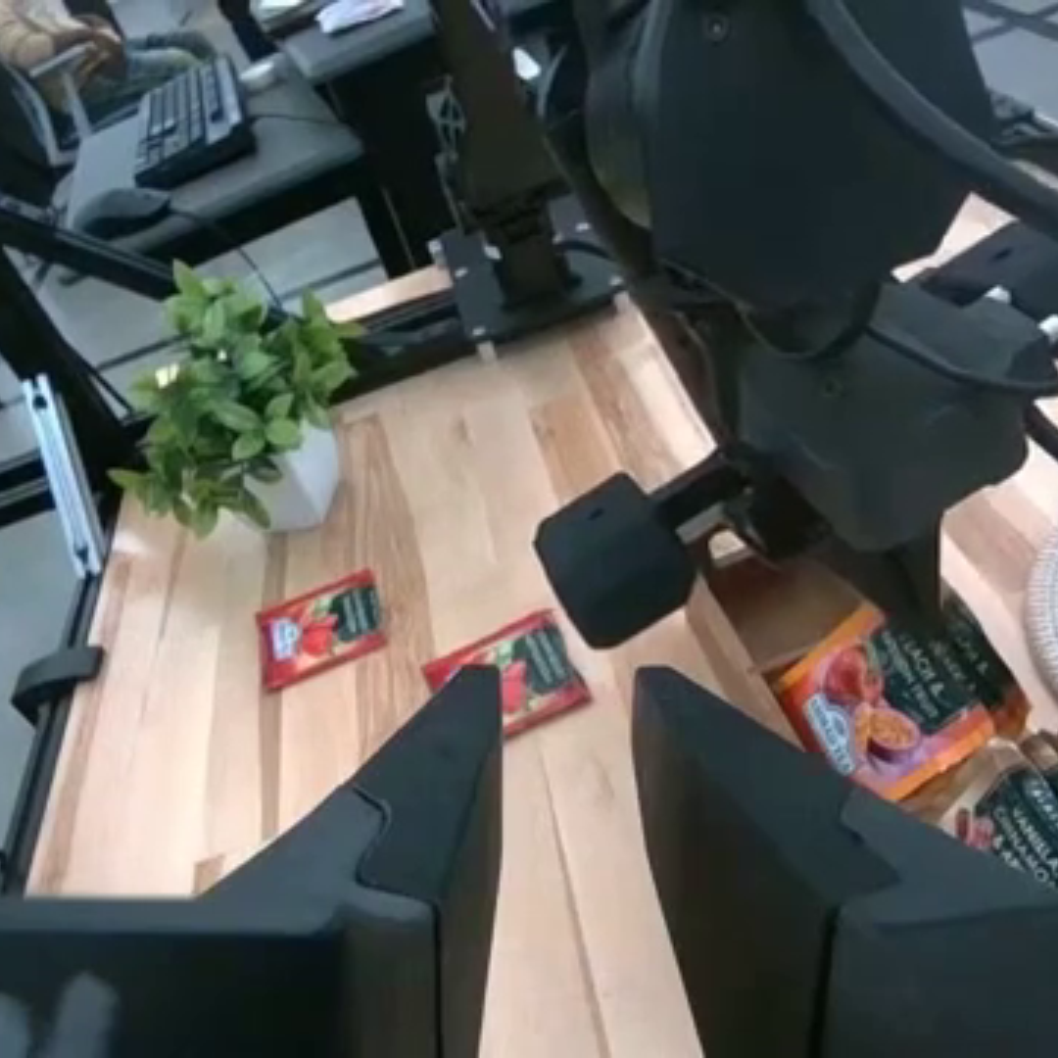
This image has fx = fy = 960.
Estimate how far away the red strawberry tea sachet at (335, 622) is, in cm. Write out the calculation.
Physical size: about 7.6 cm
Edge pixels: (258, 654), (378, 606)
Apparent size = sqrt((378 - 258)^2 + (654 - 606)^2) = 129 px
Distance = focal length * physical size / apparent size = 960 * 7.6 / 129 = 56.6 cm
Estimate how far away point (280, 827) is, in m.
0.46
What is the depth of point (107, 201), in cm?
103.3
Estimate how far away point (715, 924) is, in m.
0.08
